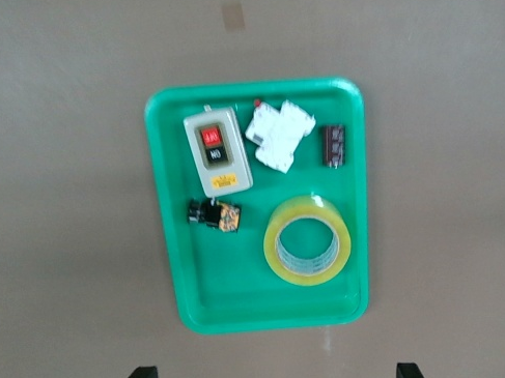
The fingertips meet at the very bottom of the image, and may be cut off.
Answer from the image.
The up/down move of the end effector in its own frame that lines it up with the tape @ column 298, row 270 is 37 mm down.
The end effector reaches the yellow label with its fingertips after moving 91 mm to the left, 82 mm up and 335 mm forward.
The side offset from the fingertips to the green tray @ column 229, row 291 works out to 100 mm to the left.
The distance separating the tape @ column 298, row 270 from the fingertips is 374 mm.
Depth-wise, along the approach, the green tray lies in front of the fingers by 416 mm.
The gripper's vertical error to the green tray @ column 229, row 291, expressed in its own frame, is 77 mm down.
